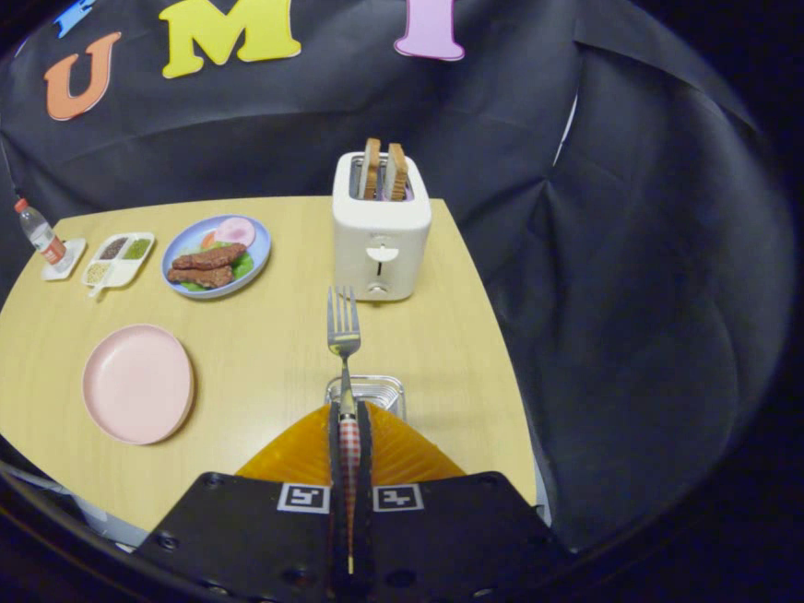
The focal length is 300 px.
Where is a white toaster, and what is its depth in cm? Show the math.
Location: (381, 226)
Opposite edges: (334, 226), (429, 226)
Apparent size = 429 - 334 = 95 px
Real size ≈ 11.3 cm
Depth = focal length * real size / apparent size = 300 * 11.3 / 95 = 35.7 cm
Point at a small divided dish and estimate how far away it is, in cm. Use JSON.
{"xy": [114, 255], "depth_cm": 46.4}
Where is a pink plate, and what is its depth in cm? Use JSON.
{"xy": [139, 384], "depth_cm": 31.0}
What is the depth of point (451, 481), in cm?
6.2
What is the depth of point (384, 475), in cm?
7.5
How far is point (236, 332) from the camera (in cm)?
40.2
